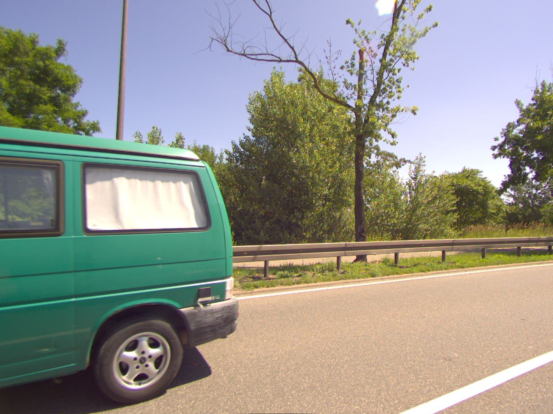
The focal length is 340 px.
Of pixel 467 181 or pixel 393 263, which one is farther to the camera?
pixel 467 181

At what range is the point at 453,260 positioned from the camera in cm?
948

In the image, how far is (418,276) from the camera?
25.2 feet

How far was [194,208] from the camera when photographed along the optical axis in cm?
292

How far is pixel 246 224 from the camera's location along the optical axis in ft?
10.5

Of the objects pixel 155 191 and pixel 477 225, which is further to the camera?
pixel 477 225

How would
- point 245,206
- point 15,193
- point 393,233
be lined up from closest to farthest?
1. point 15,193
2. point 245,206
3. point 393,233

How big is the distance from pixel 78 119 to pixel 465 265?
706 inches

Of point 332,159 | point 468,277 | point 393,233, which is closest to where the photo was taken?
point 468,277

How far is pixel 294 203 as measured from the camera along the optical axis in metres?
14.1

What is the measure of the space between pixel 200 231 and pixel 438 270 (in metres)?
7.48

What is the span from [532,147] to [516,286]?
1171 centimetres

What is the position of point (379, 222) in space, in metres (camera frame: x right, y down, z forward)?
(5.31, 0.74, 17.52)

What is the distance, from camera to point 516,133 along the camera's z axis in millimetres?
16094

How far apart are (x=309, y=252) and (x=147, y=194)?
5.11 metres

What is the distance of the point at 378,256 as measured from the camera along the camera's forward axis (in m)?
10.1

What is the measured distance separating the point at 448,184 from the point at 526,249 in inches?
491

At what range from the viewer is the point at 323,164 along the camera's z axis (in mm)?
13685

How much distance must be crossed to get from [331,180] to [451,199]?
1060 centimetres

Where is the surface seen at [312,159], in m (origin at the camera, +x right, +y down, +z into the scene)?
(1.31, -1.66, 12.41)

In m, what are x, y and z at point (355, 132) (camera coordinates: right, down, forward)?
(2.18, -1.99, 9.37)

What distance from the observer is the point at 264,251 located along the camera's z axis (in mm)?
3176

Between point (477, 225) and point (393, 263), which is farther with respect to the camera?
point (477, 225)
